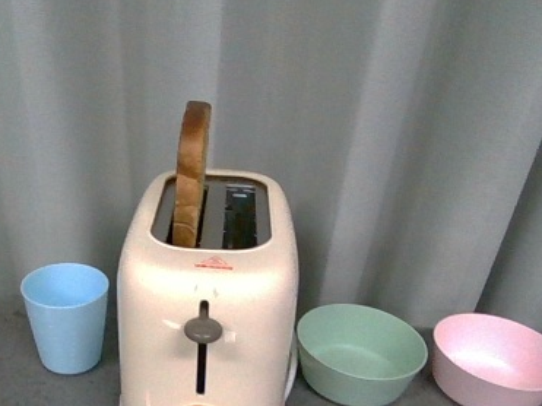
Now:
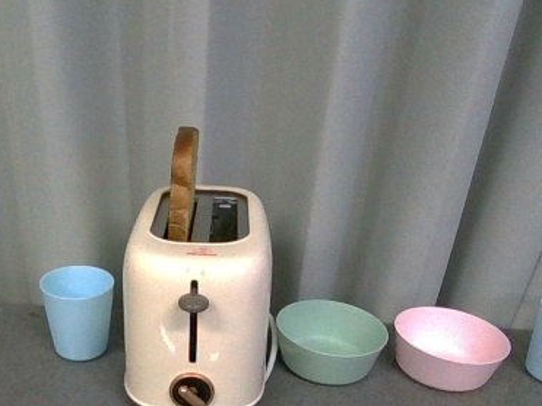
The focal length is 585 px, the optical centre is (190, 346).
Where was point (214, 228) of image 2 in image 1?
[227, 223]
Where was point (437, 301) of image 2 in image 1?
[479, 302]
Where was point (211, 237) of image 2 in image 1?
[224, 238]
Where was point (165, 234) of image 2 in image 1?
[169, 236]
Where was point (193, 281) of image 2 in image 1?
[203, 301]
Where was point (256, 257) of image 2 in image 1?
[279, 271]
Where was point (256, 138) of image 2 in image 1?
[277, 113]
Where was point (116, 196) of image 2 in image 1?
[112, 180]
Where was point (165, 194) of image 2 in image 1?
[170, 181]
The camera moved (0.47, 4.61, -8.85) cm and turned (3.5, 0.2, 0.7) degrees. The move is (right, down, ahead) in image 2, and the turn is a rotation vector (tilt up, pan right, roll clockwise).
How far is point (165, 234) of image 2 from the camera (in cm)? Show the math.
Same point in image 1: (169, 236)
Lens distortion: small
With the camera's turn undone = (169, 236) rotated by (-3.5, -0.2, -0.7) degrees = (166, 273)
Shift in y = 273 - 234 = 39 px
Pixels from centre = 273 - 346 = -73 px
Depth = (focal length * move down - pixels from centre * move ahead) / shift = (585 * 4.61 - (-73) * (-8.85)) / 39 = (2696.85 - 646.05) / 39 = 2050.8 / 39 = 52.6 cm
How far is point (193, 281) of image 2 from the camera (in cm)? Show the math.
Same point in image 1: (203, 301)
Lens distortion: small
With the camera's turn undone = (203, 301) rotated by (-3.5, -0.2, -0.7) degrees = (201, 337)
Shift in y = 337 - 281 = 56 px
Pixels from centre = 337 - 346 = -9 px
Depth = (focal length * move down - pixels from centre * move ahead) / shift = (585 * 4.61 - (-9) * (-8.85)) / 56 = (2696.85 - 79.65) / 56 = 2617.2 / 56 = 46.7 cm
